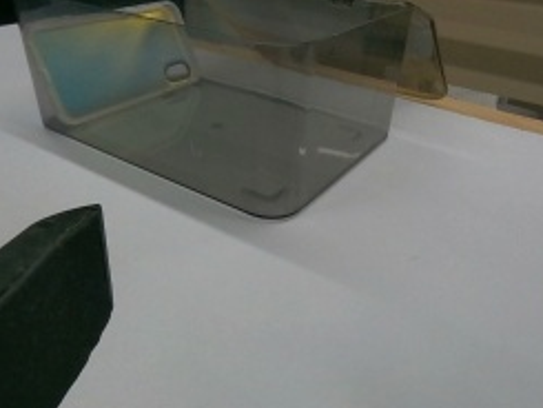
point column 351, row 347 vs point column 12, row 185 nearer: point column 351, row 347
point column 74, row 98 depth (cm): 32.2
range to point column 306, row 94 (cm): 23.6
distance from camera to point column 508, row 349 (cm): 19.7
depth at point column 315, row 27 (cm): 37.9
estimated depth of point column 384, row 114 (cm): 34.1
